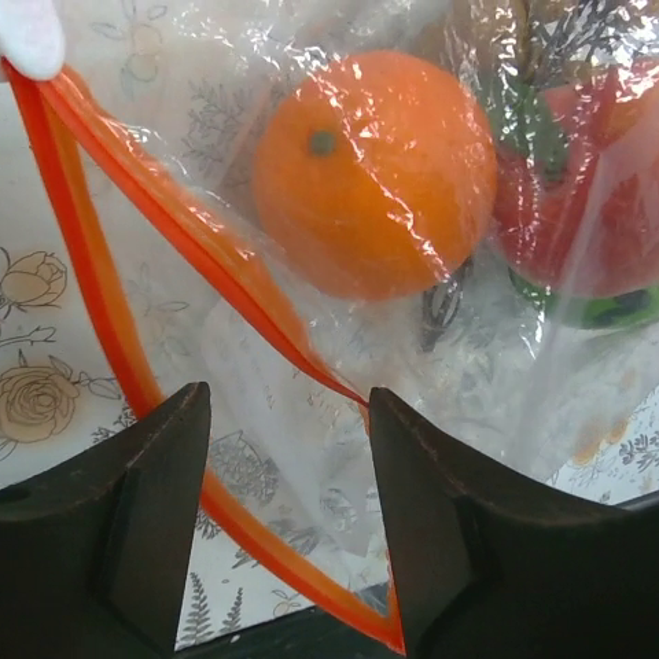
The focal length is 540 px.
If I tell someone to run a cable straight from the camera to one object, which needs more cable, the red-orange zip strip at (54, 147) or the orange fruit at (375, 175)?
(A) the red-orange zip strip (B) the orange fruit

B

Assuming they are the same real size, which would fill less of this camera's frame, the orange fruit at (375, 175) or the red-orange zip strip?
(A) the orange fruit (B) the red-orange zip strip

A

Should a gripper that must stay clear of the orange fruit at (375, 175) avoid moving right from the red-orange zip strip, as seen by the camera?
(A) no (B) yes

B

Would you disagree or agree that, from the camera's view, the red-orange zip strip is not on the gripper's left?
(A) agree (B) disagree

B

